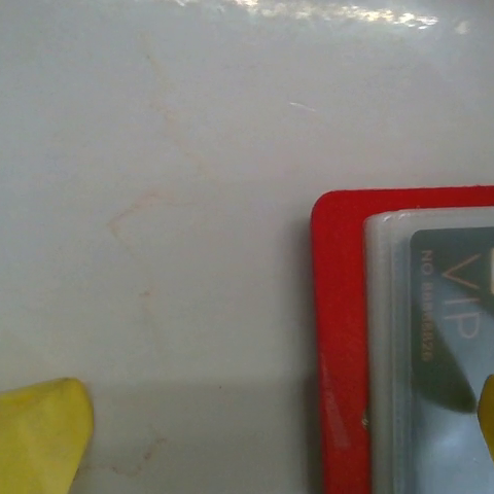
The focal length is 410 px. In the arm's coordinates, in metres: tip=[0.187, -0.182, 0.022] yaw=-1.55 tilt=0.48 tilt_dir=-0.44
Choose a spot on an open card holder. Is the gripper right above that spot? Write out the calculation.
Open card holder: at (342, 340)
Going straight down, the gripper lands at: (274, 385)
Error right in the image ≈ 0.014 m
Error up in the image ≈ 0.013 m
Image right, in the arm's axes = (cos(yaw), sin(yaw)) = (cos(-1.55), sin(-1.55)) = (0.021, -1.000)
Image up, in the arm's axes = (-sin(yaw), cos(yaw)) = (1.000, 0.021)
Move = error right × image right + error up × image up = 0.014 × (0.021, -1.000) + 0.013 × (1.000, 0.021) = (0.013, -0.014) m
New position = tip + move = (0.187, -0.182) + (0.013, -0.014) = (0.200, -0.196) m
Distance to move = √(0.013² + (-0.014)²) = 0.019 m
Lined up (within 0.02 m)? 0.019 < 0.02, so yes
